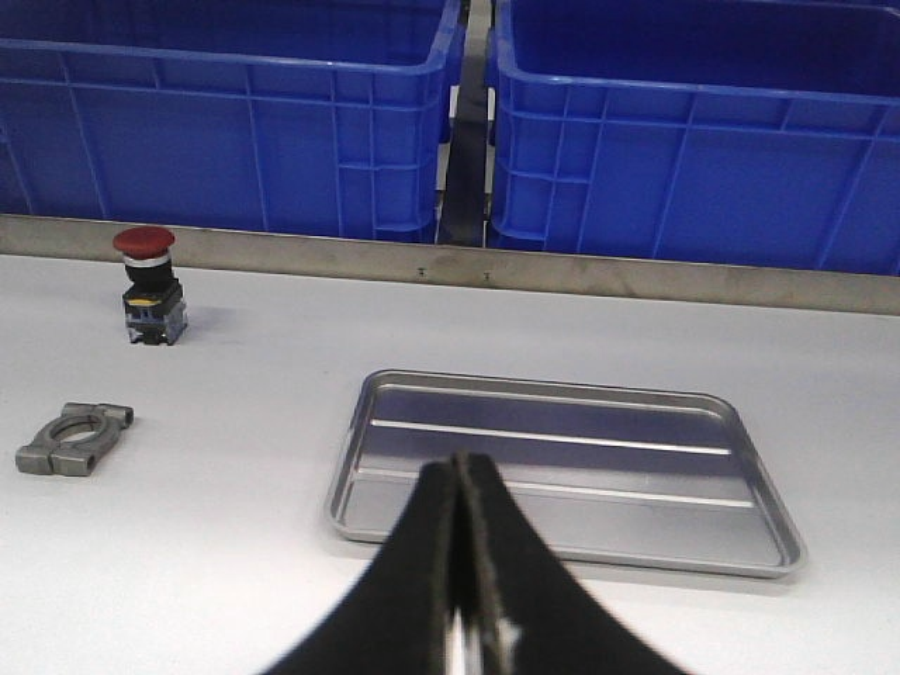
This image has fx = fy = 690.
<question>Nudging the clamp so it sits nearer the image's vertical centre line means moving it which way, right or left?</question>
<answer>right</answer>
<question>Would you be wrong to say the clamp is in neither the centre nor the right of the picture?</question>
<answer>no</answer>
